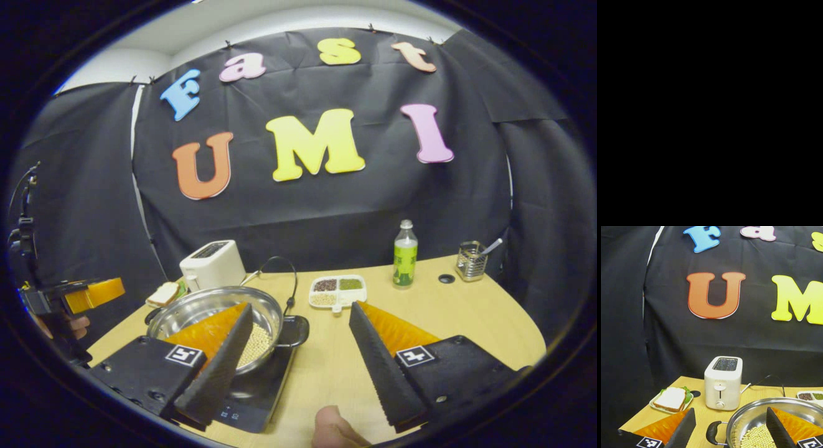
Input: How far back from the lens is the white toaster at (722, 381)? I need it in cm.
Output: roughly 38cm
Input: Determine the distance from the white toaster at (722, 381) to the plate at (658, 405). I need it in cm.
Output: roughly 22cm
Input: In terms of distance to the camera, which is greater: pixel (790, 272) or the steel pot at (747, 418)?
Output: pixel (790, 272)
Input: how far apart the steel pot at (747, 418) and pixel (774, 374)
I need it in cm.
Output: roughly 45cm
Input: What's the distance to pixel (754, 255) from the camera position? I need it in cm.
Output: roughly 64cm
Input: Is it the case that the plate at (658, 405) is closer to the camera than pixel (801, 443)? True or false?
Output: false
